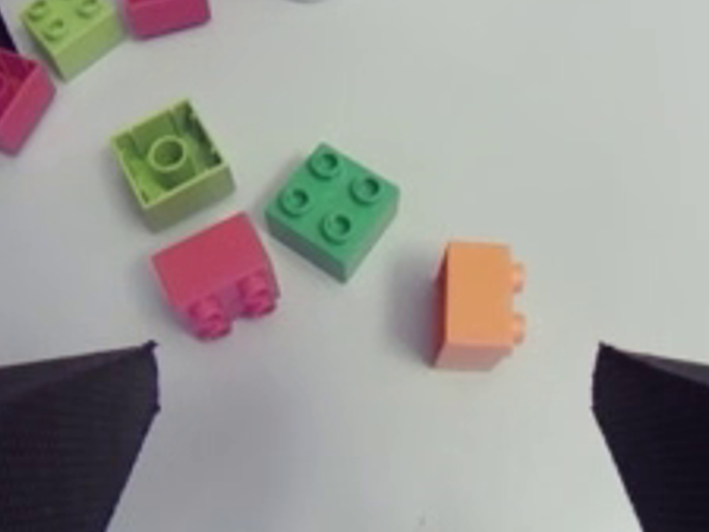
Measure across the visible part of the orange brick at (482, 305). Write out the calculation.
Actual span ≈ 2.4 cm
Endpoints: (433, 303), (518, 308)
Span in pixels = √((518 - 433)² + (308 - 303)²) = 85 px
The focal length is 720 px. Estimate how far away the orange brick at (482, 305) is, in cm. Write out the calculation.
Depth = focal length · actual span / span in pixels = 720 · 2.4 / 85 = 20.3 cm
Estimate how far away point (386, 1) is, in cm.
29.2
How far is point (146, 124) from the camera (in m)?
0.234
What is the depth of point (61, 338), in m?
0.220
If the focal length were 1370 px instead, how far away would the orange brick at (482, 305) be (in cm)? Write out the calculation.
Depth = focal length · actual span / span in pixels = 1370 · 2.4 / 85 = 38.7 cm
